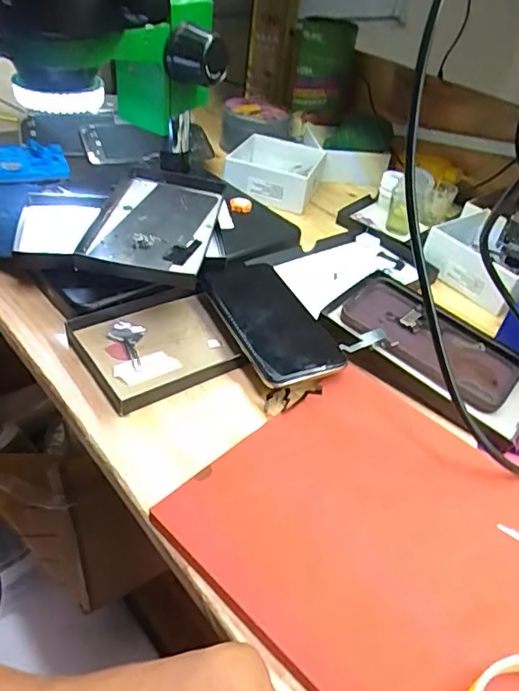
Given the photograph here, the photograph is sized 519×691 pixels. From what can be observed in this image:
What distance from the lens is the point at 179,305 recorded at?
1.468 ft

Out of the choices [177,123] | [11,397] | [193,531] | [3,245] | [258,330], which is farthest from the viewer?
[11,397]

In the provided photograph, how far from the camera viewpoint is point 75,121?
1.952 feet

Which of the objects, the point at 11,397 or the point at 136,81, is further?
the point at 11,397

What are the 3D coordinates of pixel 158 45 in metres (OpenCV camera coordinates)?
(-0.088, -0.260, 0.457)

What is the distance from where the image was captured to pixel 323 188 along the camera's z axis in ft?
2.185

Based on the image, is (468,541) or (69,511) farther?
(69,511)

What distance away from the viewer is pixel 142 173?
0.519m

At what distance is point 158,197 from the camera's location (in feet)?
1.659

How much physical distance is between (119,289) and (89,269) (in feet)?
0.092

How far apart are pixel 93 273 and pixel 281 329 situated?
15.1 cm

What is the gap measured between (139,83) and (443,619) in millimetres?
505

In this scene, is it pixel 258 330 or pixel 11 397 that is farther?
pixel 11 397

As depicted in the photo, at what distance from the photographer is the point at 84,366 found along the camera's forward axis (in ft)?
1.240

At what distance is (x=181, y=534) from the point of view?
0.976 feet

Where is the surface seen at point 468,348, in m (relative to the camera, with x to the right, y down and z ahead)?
(0.173, 0.003, 0.435)

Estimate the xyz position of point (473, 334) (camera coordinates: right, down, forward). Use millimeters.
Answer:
(180, -9, 443)

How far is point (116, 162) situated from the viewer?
1.953 ft

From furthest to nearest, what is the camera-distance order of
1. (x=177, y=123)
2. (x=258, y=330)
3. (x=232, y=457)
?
(x=177, y=123)
(x=258, y=330)
(x=232, y=457)

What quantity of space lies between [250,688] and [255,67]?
2.365ft

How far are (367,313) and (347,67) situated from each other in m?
0.376

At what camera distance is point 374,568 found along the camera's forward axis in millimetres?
291

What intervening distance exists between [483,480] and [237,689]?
24.5 cm
